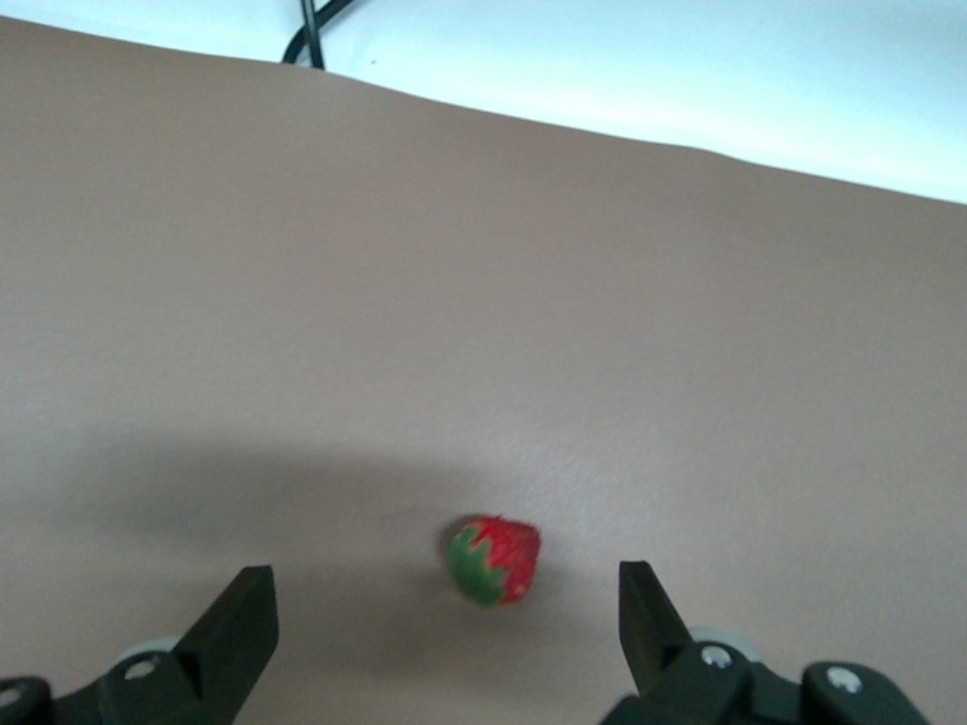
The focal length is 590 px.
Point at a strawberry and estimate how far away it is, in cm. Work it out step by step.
Position in the image: (496, 559)
Opposite edges: (446, 550), (534, 571)
Span in pixels = sqrt((534 - 446)**2 + (571 - 550)**2) = 90 px
Real span ~ 3.2 cm
Distance = focal length * real span / span in pixels = 590 * 3.2 / 90 = 21.0 cm
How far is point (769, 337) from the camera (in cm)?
25.3
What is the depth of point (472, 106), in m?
0.284
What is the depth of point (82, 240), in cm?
23.7
